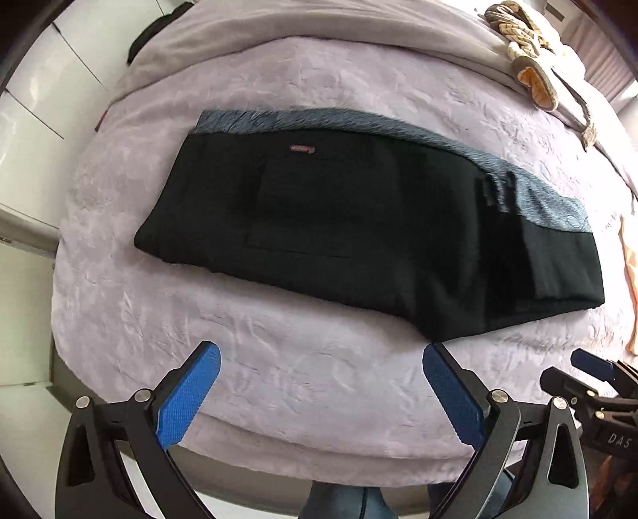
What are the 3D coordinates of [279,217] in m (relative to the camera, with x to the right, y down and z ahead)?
(-0.035, -0.048, 0.217)

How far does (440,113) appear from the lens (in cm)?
24.9

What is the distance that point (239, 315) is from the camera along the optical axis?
0.718ft

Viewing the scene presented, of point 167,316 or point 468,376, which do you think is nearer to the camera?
point 468,376

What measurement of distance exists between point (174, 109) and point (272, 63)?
16.5 centimetres

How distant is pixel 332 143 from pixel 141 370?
322 millimetres

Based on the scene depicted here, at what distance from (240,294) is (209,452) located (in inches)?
7.02

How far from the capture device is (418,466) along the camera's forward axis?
172 millimetres

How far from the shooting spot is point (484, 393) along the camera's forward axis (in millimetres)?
62

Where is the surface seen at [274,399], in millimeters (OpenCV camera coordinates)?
(-41, 119, 202)

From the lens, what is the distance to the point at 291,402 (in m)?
0.201

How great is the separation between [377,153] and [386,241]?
9.3 cm

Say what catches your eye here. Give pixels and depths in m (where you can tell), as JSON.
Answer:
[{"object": "pants", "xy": [358, 224], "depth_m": 0.218}, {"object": "plain grey blanket", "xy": [319, 32]}, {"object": "lilac embossed bedspread", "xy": [279, 383], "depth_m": 0.205}]

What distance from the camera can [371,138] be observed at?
0.735 ft

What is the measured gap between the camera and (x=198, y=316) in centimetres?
21.8

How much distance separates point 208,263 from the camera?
0.679 ft

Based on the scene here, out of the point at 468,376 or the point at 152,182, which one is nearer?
the point at 468,376
